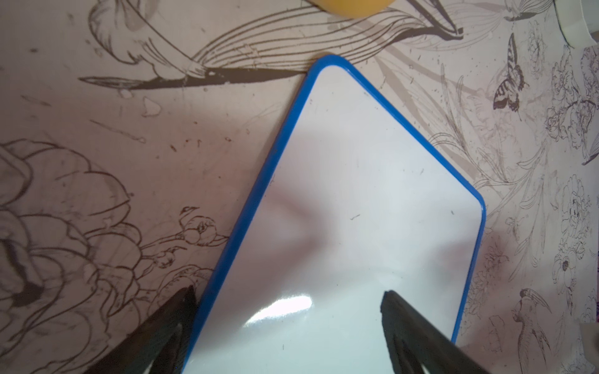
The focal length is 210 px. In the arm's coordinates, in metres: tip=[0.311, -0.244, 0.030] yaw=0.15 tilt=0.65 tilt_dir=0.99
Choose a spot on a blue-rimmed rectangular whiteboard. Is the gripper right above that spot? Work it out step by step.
Blue-rimmed rectangular whiteboard: pixel (356, 194)
Going straight down, the gripper lands at: (273, 284)
Error right in the picture ~ 0.056 m
Error up in the picture ~ 0.044 m
Picture right, in the arm's axes = (cos(yaw), sin(yaw)) = (cos(0.15), sin(0.15)) = (0.989, 0.149)
Picture up, in the arm's axes = (-sin(yaw), cos(yaw)) = (-0.149, 0.989)
Move = error right * picture right + error up * picture up = 0.056 * (0.989, 0.149) + 0.044 * (-0.149, 0.989) = (0.049, 0.052) m
Goal = tip + move = (0.311, -0.244) + (0.049, 0.052) = (0.360, -0.192) m
Length of the move = sqrt(0.049**2 + 0.052**2) = 0.071 m
Lined up (within 0.02 m)? 0.071 >= 0.02, so no
